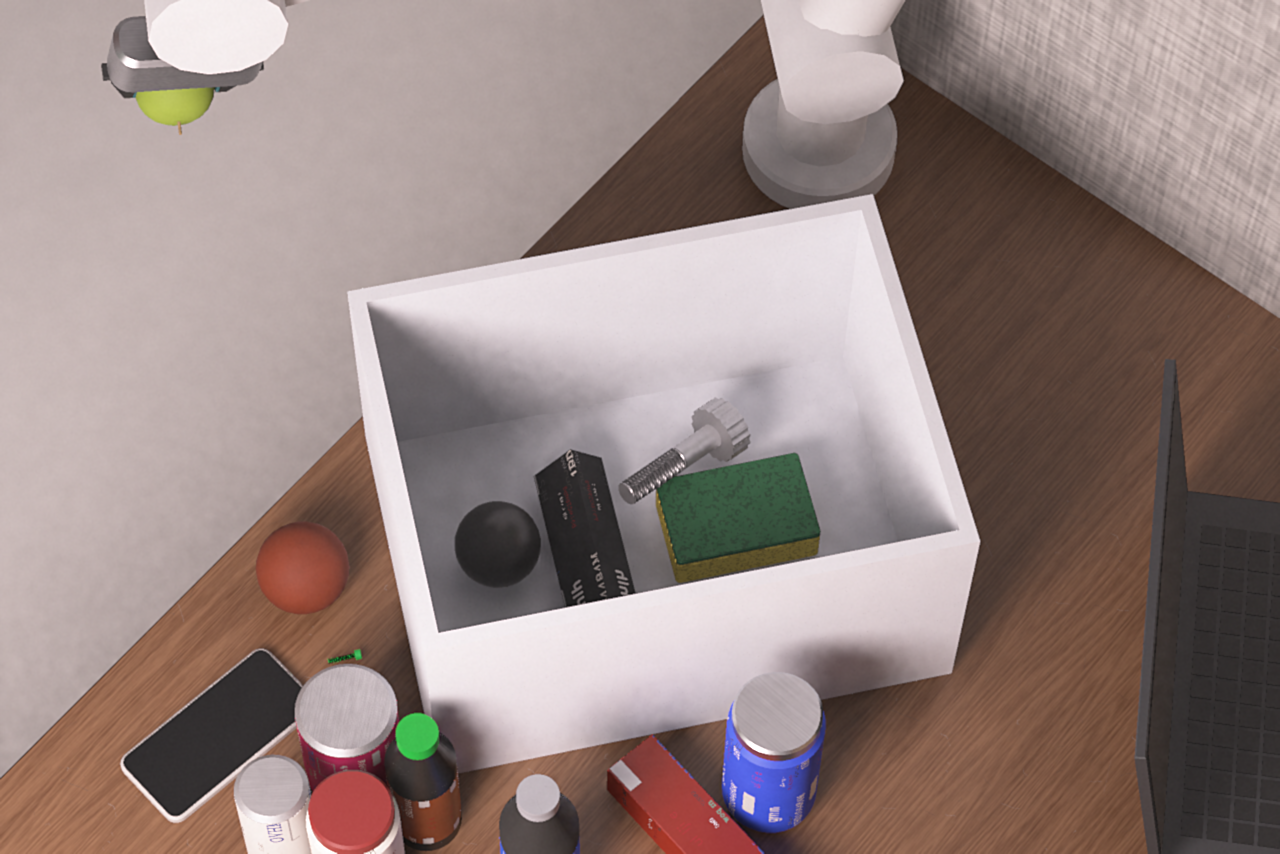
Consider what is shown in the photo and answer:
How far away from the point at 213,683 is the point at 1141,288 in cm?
81.8

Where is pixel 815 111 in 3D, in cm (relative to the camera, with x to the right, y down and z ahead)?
(13.9, -24.9, 264.3)

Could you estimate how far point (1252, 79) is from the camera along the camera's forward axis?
2.513m

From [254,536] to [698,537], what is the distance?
1.143 feet

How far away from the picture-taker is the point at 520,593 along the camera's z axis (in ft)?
8.480

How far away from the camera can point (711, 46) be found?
11.858ft

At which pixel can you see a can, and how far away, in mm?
[345,722], 2413 mm

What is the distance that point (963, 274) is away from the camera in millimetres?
2734

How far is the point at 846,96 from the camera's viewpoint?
2.631 m

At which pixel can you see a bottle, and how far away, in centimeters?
(539, 820), 231.8 centimeters

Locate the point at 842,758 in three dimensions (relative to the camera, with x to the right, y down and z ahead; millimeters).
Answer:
(153, 250, 2523)

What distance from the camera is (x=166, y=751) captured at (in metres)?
2.511

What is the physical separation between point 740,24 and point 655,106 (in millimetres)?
143

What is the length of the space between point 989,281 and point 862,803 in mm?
475

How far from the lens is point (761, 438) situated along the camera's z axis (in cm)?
265.4

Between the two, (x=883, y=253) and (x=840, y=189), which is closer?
(x=883, y=253)

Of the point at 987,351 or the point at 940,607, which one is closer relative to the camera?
the point at 940,607

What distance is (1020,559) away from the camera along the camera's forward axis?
2.607m

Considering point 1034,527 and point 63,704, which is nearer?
point 1034,527
